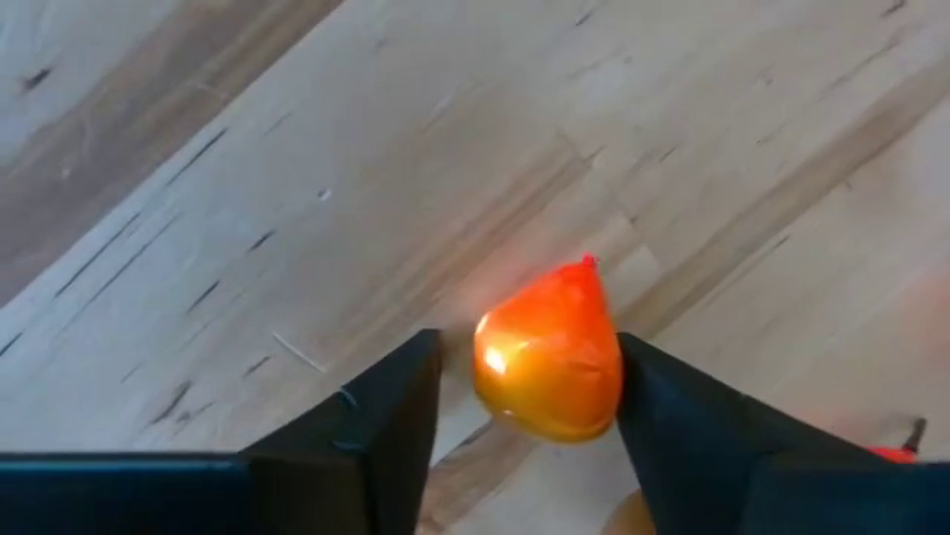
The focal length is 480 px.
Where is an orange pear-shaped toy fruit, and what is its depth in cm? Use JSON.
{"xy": [549, 366], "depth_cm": 8.5}
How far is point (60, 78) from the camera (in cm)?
8.8
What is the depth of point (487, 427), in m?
0.113
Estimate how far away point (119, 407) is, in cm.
10.3
